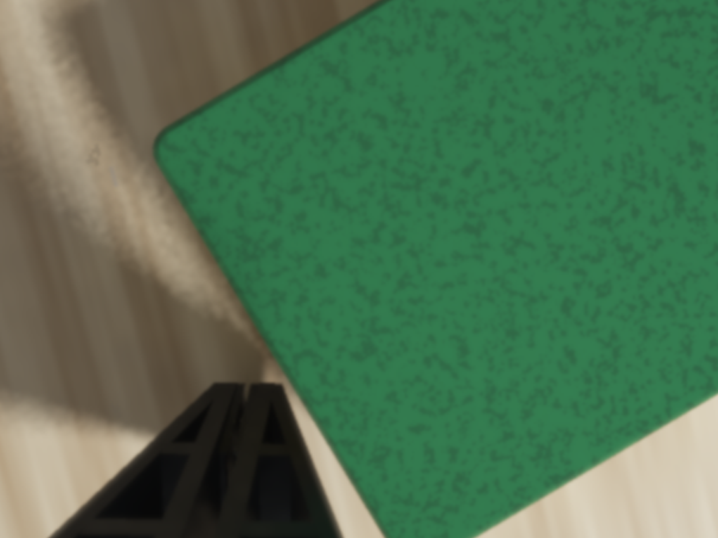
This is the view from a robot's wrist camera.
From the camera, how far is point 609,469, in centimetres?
The depth is 15.0 centimetres.
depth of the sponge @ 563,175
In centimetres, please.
Looks like 10.3 centimetres.
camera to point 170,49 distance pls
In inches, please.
The camera is 5.3 inches from point 170,49.
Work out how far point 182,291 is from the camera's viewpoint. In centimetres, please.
Maybe 14.0 centimetres.
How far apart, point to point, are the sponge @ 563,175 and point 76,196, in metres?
That's roughly 0.083 metres.
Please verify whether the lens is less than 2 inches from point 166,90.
no
